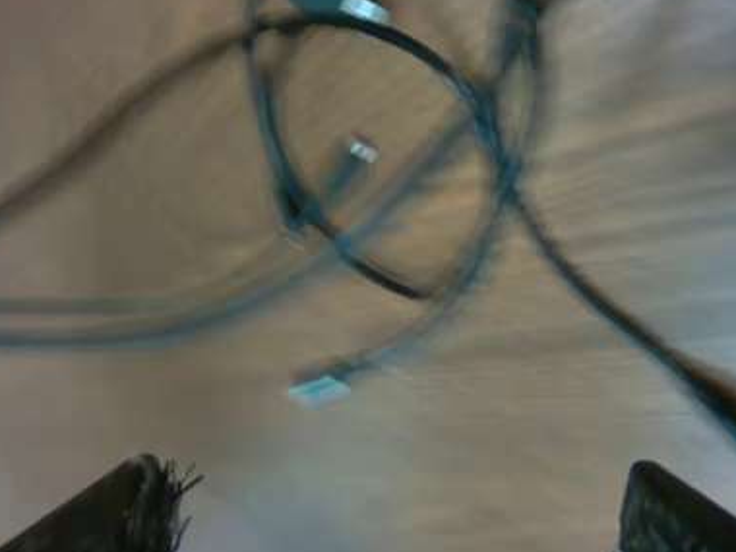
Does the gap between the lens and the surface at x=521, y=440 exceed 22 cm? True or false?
True
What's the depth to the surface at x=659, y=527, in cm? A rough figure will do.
About 8 cm from the camera.
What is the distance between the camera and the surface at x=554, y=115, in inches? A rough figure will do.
Around 8 in.
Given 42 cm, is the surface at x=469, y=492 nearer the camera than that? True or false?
True
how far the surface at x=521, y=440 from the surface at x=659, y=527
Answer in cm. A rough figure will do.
Straight line: 21 cm.
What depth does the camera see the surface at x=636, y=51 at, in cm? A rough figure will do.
The surface at x=636, y=51 sits about 19 cm away.
